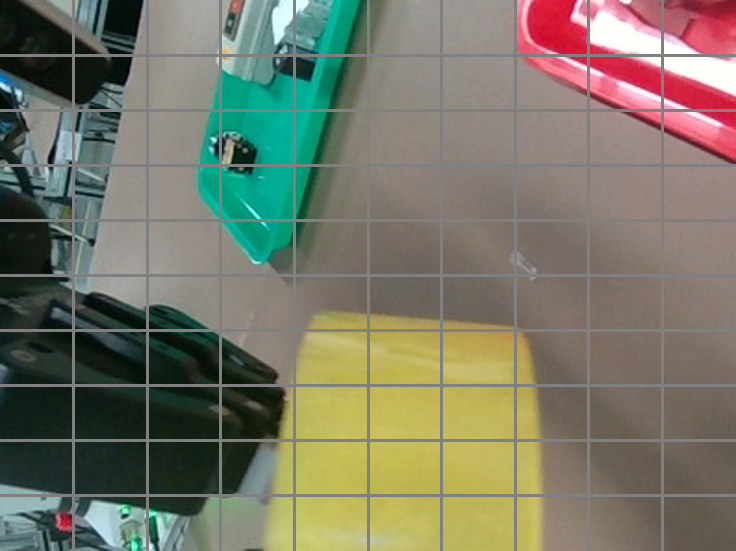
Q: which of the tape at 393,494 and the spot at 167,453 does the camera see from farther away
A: the spot at 167,453
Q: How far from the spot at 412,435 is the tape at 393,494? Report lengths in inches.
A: 0.5 inches
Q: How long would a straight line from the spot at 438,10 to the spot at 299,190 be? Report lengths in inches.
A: 9.4 inches
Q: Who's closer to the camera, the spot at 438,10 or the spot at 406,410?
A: the spot at 406,410
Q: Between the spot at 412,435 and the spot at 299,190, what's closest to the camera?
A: the spot at 412,435
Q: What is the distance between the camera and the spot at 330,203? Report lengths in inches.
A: 28.0 inches
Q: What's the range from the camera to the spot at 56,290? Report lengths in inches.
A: 9.7 inches
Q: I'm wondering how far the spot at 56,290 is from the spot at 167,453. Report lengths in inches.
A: 2.9 inches
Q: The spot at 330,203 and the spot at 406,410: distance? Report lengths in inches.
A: 22.9 inches
